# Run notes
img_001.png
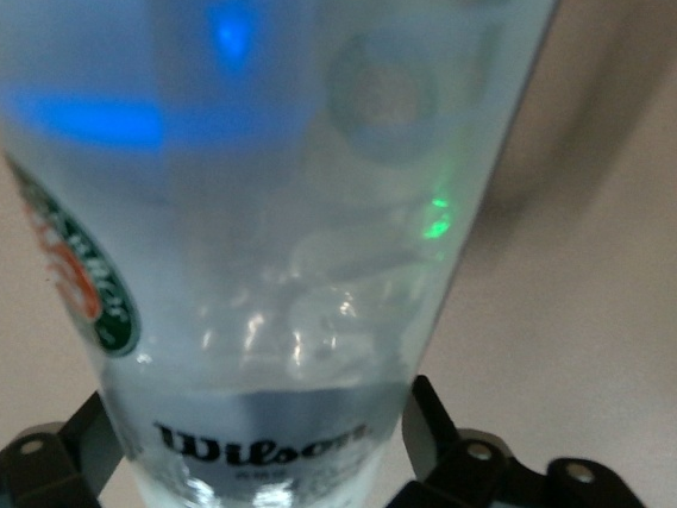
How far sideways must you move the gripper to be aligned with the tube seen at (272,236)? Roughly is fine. Right by 8 millimetres.
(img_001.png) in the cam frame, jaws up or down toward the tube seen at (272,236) Up.
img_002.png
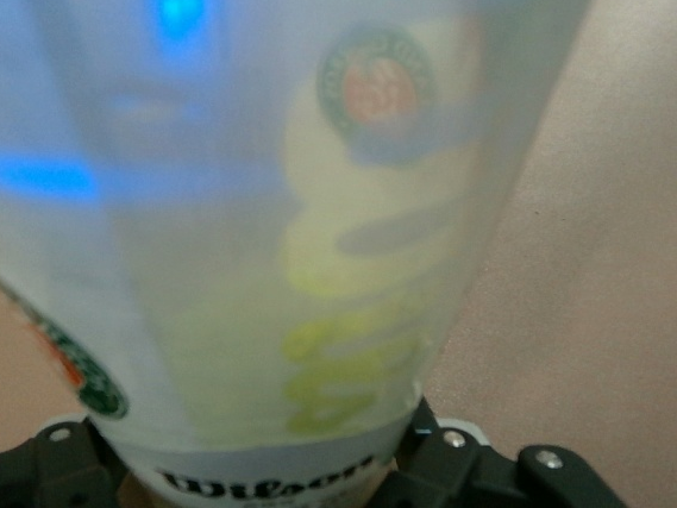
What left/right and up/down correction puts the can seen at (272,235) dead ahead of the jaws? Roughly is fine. Right by 5 millimetres and up by 67 millimetres.
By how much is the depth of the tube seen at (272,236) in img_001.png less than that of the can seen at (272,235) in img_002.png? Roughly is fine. 45 millimetres.
